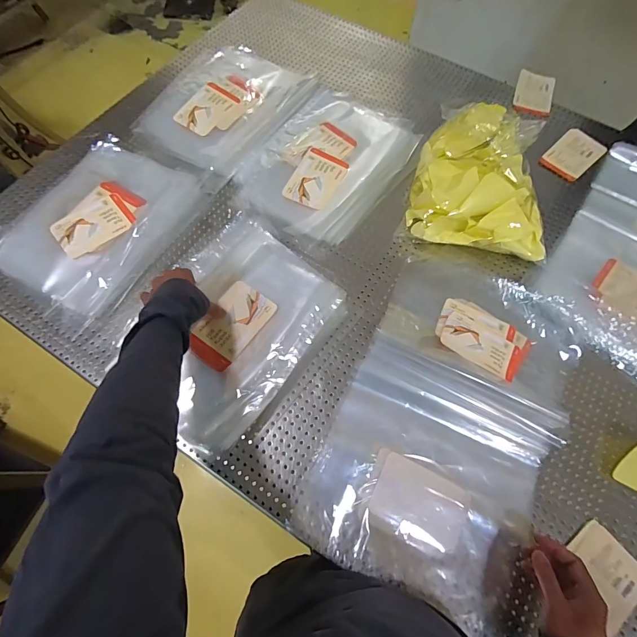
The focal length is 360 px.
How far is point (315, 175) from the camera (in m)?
0.678
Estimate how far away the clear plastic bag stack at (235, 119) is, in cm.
77.3
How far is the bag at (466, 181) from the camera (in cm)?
67.1
